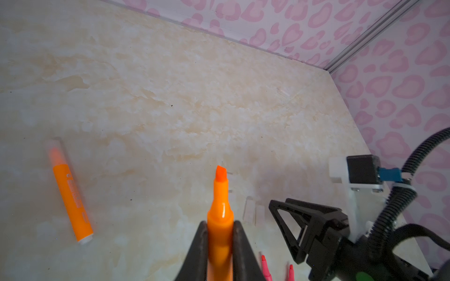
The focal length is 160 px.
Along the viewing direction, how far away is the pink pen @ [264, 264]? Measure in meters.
About 0.258 m from the camera.
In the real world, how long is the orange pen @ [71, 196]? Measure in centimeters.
14.1 cm end to end.
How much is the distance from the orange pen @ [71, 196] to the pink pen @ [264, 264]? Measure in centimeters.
It comes to 29.5 cm.
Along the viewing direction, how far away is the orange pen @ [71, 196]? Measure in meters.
Roughly 0.195 m from the viewpoint.
